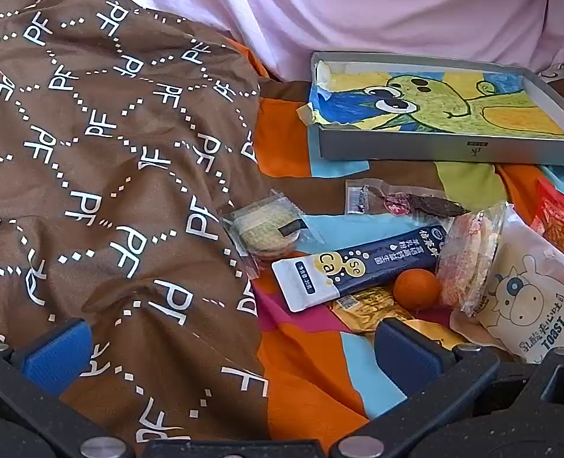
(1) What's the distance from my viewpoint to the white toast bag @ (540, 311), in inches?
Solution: 10.0 in
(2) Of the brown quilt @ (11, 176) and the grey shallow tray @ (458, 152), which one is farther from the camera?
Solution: the grey shallow tray
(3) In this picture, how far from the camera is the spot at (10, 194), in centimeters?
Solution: 29.1 cm
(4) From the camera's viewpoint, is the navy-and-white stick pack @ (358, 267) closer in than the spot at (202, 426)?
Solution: no
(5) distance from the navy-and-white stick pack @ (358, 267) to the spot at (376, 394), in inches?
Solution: 4.6 in
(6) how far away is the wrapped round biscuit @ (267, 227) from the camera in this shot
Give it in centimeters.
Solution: 34.9 cm
